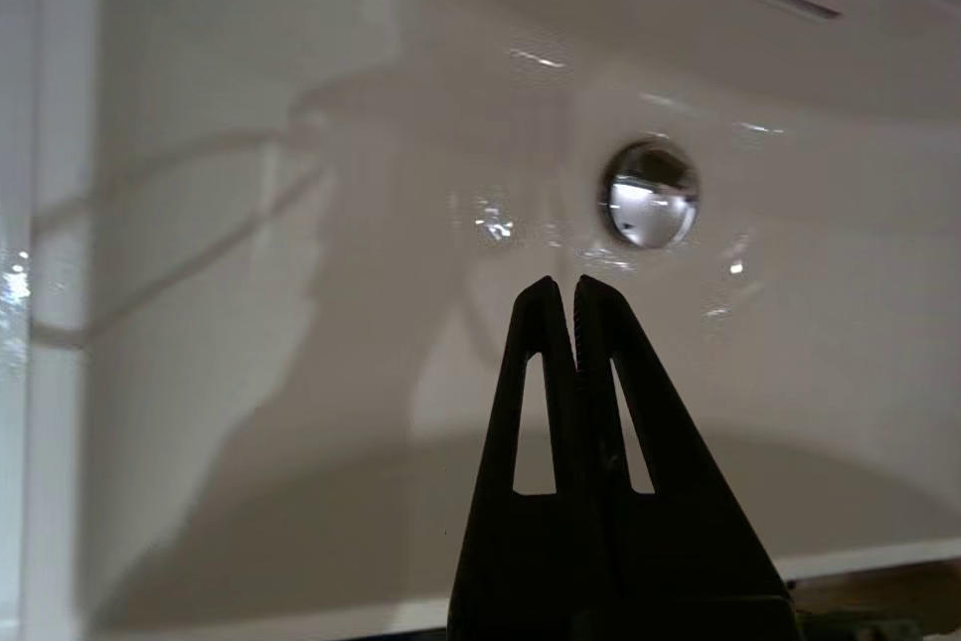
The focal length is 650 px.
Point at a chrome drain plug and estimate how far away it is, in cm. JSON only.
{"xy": [650, 192], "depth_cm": 38.9}
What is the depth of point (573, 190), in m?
0.370
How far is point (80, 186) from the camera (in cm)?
20.5
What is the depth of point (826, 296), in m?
0.463
